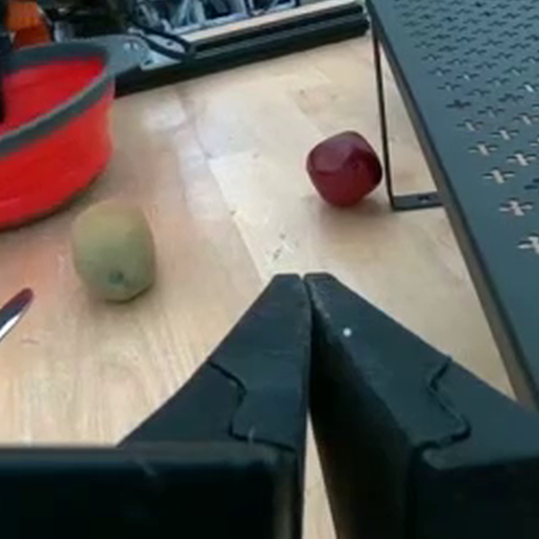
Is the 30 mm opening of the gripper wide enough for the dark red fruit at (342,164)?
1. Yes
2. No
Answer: 2
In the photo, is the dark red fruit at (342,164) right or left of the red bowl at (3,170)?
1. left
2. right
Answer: 2
